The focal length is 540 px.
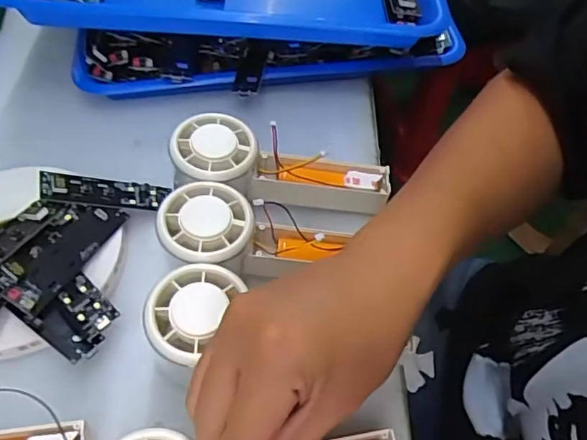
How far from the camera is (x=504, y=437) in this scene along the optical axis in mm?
444

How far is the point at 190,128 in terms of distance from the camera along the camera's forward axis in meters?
0.364

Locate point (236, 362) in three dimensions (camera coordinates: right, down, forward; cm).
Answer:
(-2.4, 5.9, 22.2)

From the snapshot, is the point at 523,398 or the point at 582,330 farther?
the point at 523,398

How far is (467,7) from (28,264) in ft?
2.734

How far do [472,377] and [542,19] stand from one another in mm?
736

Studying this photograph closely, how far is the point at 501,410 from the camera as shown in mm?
443

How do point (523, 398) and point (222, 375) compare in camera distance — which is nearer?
point (222, 375)

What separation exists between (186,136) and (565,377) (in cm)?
27.8

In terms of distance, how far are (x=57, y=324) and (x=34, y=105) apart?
0.219m

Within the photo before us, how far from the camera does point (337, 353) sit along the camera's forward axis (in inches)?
8.65

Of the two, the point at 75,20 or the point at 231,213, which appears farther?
the point at 75,20

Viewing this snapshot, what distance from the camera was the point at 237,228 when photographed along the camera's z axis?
12.83 inches

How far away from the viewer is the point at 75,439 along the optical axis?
282 mm

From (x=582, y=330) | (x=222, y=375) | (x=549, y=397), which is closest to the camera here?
(x=222, y=375)

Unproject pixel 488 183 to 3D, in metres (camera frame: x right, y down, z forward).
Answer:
(0.112, -0.021, 0.305)

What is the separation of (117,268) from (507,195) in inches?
9.88

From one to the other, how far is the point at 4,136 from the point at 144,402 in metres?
0.258

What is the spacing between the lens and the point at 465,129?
343 mm

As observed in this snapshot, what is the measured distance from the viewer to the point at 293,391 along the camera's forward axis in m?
0.211

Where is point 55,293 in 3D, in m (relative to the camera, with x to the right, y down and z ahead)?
(-0.145, 0.045, 0.331)

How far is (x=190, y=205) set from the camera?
0.327 meters

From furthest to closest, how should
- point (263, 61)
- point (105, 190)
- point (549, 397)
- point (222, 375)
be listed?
point (263, 61), point (105, 190), point (549, 397), point (222, 375)
